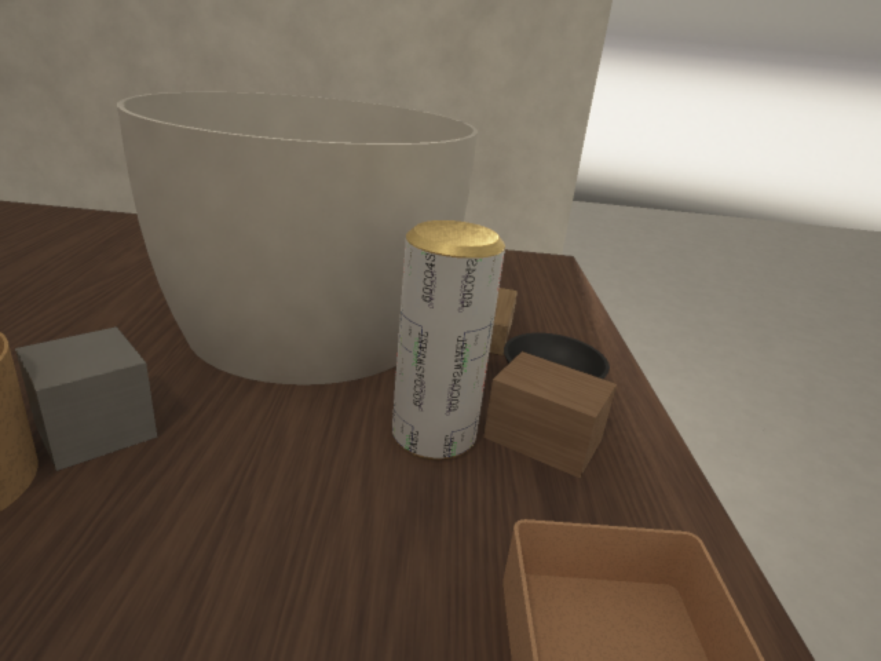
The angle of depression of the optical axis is 26°.
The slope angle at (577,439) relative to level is 90°.
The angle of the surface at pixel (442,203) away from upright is 2°.
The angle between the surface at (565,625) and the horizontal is 0°.
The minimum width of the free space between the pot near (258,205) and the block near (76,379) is 0.04 m.
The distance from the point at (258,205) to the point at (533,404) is 0.19 m.
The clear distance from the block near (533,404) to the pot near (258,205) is 0.08 m.
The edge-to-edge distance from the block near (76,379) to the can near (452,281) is 0.14 m.
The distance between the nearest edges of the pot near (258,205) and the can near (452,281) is 0.03 m.
